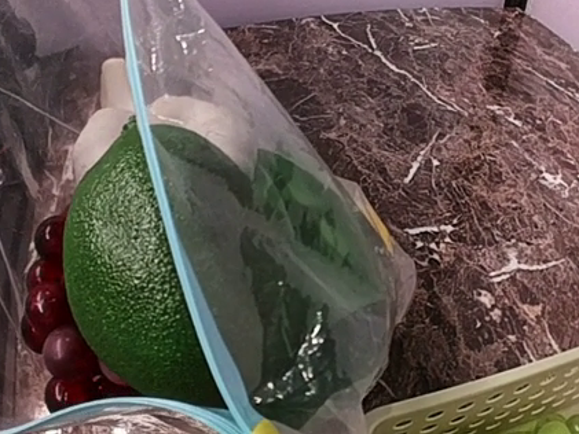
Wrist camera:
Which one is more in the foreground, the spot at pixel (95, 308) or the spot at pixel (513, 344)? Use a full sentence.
In the depth comparison of the spot at pixel (95, 308) and the spot at pixel (513, 344), the closer one is the spot at pixel (95, 308).

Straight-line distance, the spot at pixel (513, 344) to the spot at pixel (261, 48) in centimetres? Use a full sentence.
The segment joining the spot at pixel (513, 344) and the spot at pixel (261, 48) has a length of 45.0 cm.

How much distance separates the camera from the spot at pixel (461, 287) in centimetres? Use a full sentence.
Measured from the camera, the spot at pixel (461, 287) is 30.8 cm away.

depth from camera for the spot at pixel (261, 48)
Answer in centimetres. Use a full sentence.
The range from the camera to the spot at pixel (261, 48) is 56.6 cm.

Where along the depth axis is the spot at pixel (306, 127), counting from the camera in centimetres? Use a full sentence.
Along the camera's viewing axis, the spot at pixel (306, 127) is 44.1 cm out.

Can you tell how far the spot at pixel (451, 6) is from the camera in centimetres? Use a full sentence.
The distance from the camera to the spot at pixel (451, 6) comes out to 69.1 cm.

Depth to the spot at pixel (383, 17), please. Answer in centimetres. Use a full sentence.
From where the picture was taken, the spot at pixel (383, 17) is about 63.0 cm away.

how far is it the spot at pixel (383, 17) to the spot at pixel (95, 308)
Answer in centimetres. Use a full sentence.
Taking depth into account, the spot at pixel (383, 17) and the spot at pixel (95, 308) are 63.6 cm apart.

